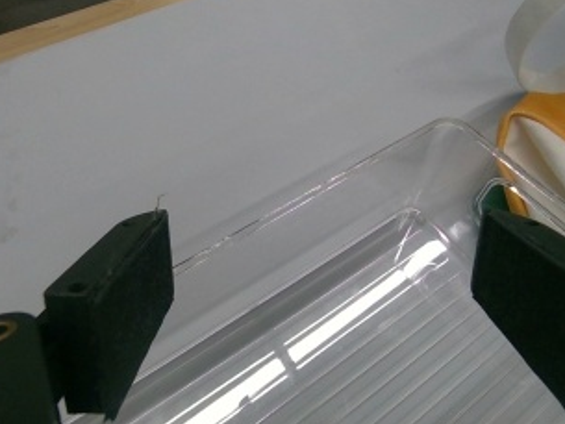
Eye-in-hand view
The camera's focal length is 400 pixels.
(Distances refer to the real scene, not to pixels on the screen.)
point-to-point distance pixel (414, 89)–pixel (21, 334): 31.8 centimeters
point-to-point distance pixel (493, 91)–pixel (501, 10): 12.4 centimeters
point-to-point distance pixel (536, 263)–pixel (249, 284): 16.8 centimeters
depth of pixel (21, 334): 6.2 centimeters
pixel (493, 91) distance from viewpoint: 31.8 centimeters
